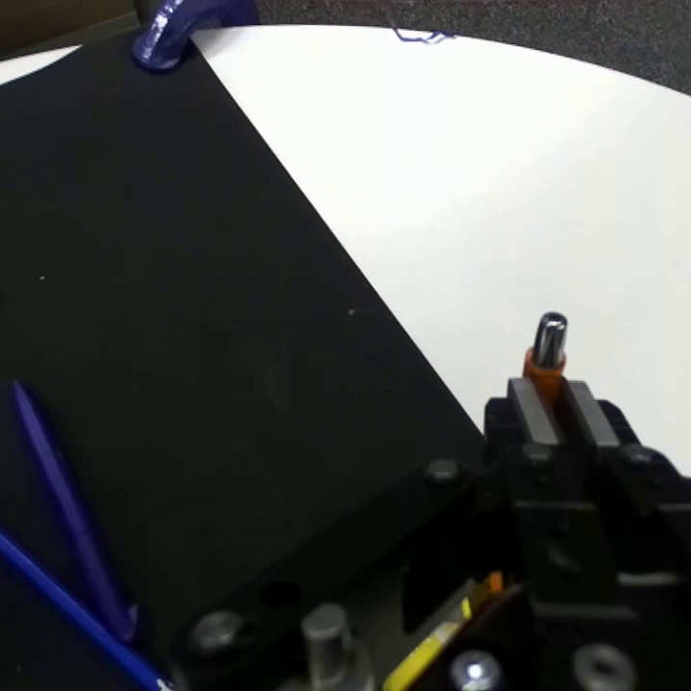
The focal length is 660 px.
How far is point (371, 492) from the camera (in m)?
0.34
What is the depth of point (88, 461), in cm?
32.7
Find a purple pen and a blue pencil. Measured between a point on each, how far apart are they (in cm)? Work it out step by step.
Purple pen: pixel (117, 612), depth ≈ 29.6 cm
Blue pencil: pixel (130, 660), depth ≈ 29.2 cm
Difference across the image ≈ 2.1 cm
Depth difference = 29.6 − 29.2 = 0.4 cm
Distance = √(difference across the image² + depth difference²) = √(2.1² + 0.4²) = 2.1 cm
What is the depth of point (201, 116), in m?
0.40
